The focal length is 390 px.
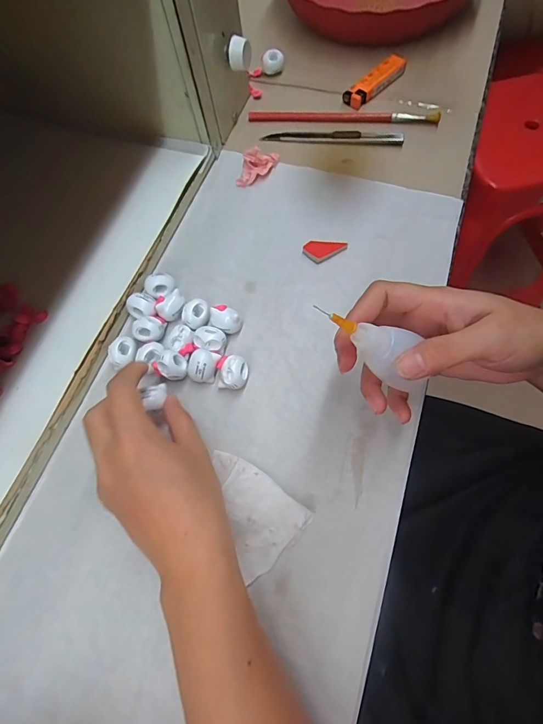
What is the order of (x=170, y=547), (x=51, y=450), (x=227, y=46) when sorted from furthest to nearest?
(x=227, y=46) > (x=51, y=450) > (x=170, y=547)

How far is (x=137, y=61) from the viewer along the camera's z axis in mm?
326

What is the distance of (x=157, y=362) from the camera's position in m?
0.289

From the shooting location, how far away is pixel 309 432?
28.5cm

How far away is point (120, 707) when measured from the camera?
23.1cm

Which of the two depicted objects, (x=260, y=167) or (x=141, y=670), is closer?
(x=141, y=670)

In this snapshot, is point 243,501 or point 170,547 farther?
point 243,501

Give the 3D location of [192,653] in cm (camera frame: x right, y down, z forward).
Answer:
(-3.9, 14.4, 19.2)

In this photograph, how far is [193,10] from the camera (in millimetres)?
303

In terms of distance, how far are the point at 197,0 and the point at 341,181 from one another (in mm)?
181

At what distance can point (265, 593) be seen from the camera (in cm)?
24.6

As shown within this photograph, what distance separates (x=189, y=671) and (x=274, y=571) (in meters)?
0.075

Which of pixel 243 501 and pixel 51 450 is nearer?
pixel 243 501

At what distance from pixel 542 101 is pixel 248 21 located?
56.3 centimetres

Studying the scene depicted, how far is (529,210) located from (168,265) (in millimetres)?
704

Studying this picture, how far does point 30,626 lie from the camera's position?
0.820 ft

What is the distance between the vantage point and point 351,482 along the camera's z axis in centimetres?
26.8

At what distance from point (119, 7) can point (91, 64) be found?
0.059m

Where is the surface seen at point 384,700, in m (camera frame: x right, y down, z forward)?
(0.084, 0.251, 0.288)

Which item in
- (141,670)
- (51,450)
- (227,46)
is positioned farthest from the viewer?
(227,46)

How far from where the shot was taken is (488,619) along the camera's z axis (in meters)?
0.266

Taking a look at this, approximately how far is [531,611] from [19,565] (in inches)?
13.32

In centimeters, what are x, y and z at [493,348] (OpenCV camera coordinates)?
(11.9, -0.7, 20.7)
